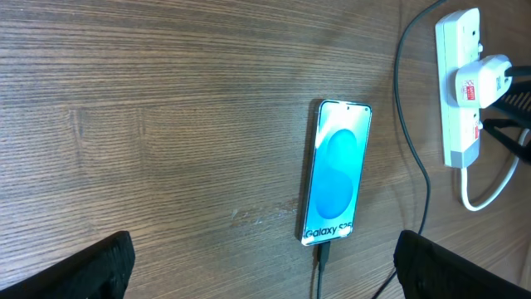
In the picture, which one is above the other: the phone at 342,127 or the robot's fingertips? The phone at 342,127.
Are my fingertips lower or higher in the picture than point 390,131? Lower.
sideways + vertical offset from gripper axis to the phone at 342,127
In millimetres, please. 74 mm right; 24 mm down.
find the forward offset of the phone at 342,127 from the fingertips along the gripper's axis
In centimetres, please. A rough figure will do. 18 cm.
